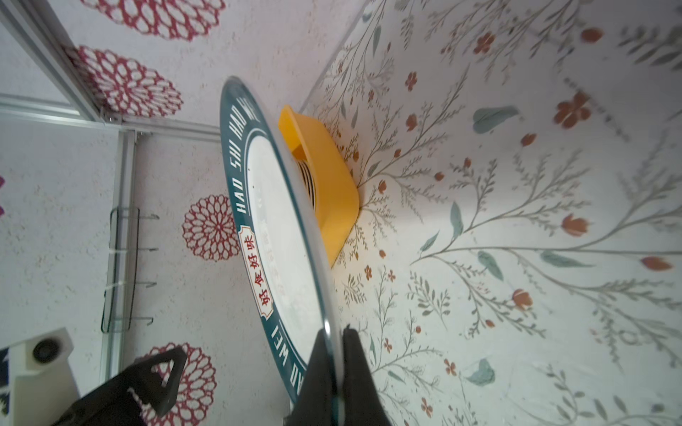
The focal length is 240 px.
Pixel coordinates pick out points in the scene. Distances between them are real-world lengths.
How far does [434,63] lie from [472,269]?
0.174 m

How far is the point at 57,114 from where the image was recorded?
1.678 feet

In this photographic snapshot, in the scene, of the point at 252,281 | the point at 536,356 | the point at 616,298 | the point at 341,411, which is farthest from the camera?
the point at 252,281

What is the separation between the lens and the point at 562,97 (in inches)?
5.49

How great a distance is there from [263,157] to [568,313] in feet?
0.654

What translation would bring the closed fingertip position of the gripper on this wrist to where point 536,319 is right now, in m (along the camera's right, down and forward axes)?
(0.125, 0.016, 0.055)

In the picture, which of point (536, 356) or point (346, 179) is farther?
point (346, 179)

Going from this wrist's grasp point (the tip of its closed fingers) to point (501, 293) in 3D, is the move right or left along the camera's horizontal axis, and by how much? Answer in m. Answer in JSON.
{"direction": "right", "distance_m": 0.116}

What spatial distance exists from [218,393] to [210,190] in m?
0.484

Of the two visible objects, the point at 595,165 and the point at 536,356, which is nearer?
the point at 595,165

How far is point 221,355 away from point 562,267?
2.330 ft

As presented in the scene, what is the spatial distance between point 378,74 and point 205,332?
0.664 metres

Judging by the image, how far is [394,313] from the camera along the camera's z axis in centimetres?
26.3

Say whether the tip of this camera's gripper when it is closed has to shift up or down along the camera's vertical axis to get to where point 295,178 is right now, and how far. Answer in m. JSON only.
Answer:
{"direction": "up", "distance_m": 0.059}

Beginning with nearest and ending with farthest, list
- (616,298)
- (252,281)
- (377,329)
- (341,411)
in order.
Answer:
(341,411), (616,298), (252,281), (377,329)

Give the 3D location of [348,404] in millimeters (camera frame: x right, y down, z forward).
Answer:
(2, 47, 60)

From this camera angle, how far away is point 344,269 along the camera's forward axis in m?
0.361

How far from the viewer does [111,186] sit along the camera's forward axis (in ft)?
1.821

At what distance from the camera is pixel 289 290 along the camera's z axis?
0.588ft

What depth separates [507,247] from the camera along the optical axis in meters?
0.165

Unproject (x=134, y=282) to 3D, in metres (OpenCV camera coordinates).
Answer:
(-0.457, 0.158, 0.531)

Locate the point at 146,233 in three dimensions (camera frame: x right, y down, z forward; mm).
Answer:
(-460, 58, 569)

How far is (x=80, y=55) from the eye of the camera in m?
0.407

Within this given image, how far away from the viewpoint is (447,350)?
0.670 feet

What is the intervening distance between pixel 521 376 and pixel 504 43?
21.3 cm

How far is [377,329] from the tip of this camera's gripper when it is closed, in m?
0.220

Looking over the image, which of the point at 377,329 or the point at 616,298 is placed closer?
the point at 616,298
